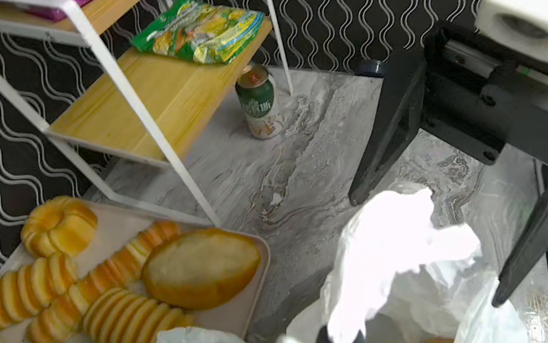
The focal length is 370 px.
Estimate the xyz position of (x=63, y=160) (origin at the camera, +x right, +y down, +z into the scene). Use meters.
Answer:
(-0.333, -0.022, 0.687)

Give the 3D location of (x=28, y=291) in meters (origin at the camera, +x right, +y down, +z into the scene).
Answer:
(-0.306, 0.141, 0.565)

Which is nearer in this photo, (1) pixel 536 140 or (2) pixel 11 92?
(1) pixel 536 140

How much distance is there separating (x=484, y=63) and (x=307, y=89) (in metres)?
0.574

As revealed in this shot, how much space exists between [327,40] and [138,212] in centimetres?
46.2

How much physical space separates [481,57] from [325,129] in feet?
1.627

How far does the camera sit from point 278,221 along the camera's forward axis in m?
0.581

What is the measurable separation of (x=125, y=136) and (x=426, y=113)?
404 mm

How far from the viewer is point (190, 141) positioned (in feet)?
1.613

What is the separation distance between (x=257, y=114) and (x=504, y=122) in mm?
481

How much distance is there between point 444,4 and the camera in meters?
0.590

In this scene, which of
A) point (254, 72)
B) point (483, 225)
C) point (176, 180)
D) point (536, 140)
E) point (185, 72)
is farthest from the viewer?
point (176, 180)

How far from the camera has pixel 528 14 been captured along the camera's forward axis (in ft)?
0.333

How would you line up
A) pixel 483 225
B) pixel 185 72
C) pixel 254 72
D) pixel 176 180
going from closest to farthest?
pixel 483 225 < pixel 185 72 < pixel 254 72 < pixel 176 180

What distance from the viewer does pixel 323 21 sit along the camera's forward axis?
72.4cm

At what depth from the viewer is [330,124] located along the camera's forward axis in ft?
2.199

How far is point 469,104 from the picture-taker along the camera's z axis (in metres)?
0.189

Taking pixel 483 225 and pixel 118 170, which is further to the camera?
pixel 118 170

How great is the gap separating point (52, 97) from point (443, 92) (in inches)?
24.88

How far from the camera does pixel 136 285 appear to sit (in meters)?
0.563

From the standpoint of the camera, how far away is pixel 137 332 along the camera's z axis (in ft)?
1.625

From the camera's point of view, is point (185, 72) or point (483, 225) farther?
point (185, 72)

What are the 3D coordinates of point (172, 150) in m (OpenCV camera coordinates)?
(-0.113, -0.026, 0.465)
